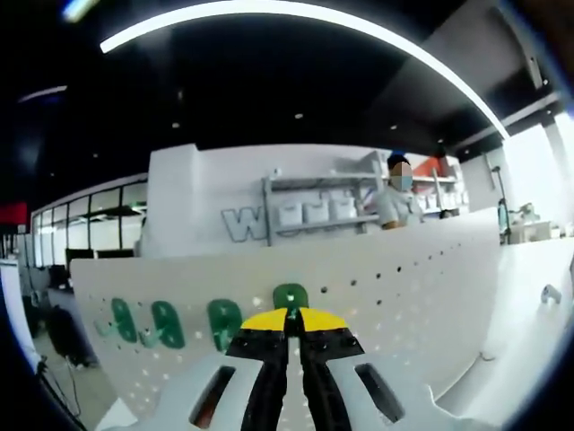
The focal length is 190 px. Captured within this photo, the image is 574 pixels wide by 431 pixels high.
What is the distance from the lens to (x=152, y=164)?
82.70 inches

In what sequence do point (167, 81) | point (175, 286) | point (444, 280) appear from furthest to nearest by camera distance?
point (167, 81)
point (444, 280)
point (175, 286)

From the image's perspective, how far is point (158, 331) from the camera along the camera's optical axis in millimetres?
108

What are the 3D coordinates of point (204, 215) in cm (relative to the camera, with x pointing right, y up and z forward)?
(-116.7, 5.2, 244.2)

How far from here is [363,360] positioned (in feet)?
0.163

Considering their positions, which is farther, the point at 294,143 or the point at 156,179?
the point at 294,143

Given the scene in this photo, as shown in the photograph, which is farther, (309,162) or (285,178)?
(309,162)

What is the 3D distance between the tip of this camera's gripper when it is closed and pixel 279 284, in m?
0.011

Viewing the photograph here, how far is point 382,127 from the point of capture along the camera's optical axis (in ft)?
8.231

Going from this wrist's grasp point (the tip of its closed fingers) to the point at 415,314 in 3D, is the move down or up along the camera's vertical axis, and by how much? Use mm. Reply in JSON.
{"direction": "down", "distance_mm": 52}

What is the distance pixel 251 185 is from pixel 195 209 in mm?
855

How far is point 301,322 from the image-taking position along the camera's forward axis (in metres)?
0.091

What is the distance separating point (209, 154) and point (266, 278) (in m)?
2.864

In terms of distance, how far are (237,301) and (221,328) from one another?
25 mm

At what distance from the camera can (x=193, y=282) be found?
122 mm

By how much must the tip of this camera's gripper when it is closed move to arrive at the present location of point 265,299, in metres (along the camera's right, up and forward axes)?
(-0.015, -0.008, 0.007)

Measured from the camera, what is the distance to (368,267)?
0.486 ft

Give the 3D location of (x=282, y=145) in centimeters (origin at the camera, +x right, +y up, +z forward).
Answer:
(-10.5, 113.5, 274.6)

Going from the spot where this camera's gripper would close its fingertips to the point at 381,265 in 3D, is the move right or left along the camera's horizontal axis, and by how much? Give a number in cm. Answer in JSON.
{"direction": "right", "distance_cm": 8.3}

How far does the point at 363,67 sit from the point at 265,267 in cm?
229.1

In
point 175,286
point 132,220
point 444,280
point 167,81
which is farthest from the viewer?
point 132,220

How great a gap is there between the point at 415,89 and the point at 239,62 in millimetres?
2212

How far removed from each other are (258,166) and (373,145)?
2.034 m

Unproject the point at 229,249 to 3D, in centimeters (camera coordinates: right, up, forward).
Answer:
(-81.6, -39.5, 245.6)

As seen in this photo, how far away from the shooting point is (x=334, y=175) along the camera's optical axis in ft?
7.449

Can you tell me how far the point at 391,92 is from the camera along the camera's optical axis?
1.799m

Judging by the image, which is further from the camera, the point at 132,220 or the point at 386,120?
the point at 132,220
